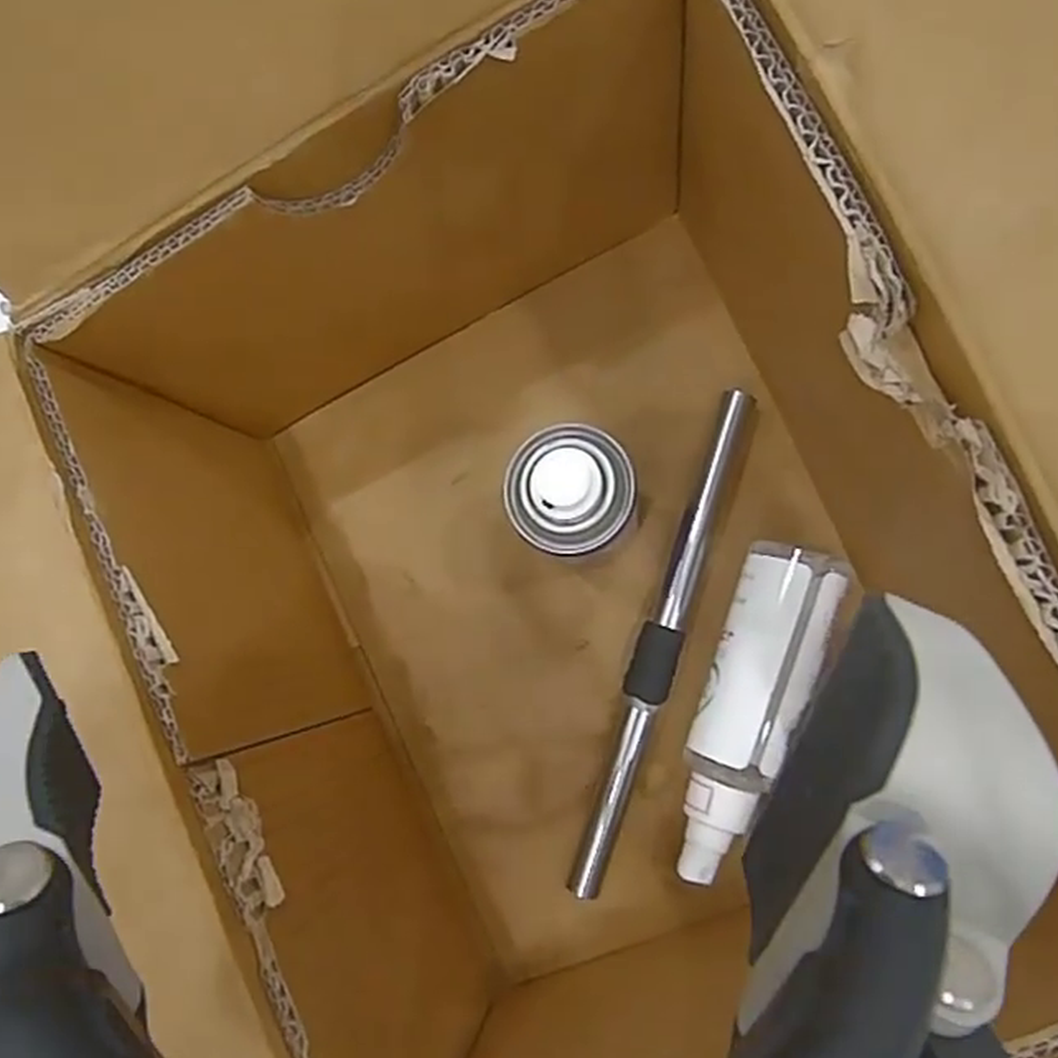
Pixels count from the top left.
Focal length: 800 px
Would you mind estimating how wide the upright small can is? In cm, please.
4.4 cm wide.
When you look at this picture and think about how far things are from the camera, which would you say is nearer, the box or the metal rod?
Pretty sure it's the box.
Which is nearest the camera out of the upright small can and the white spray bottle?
The upright small can, I think.
